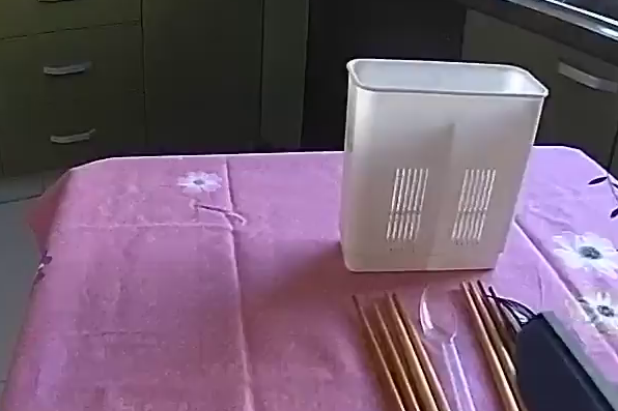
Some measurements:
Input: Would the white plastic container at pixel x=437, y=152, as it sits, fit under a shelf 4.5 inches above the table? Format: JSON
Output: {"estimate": false}
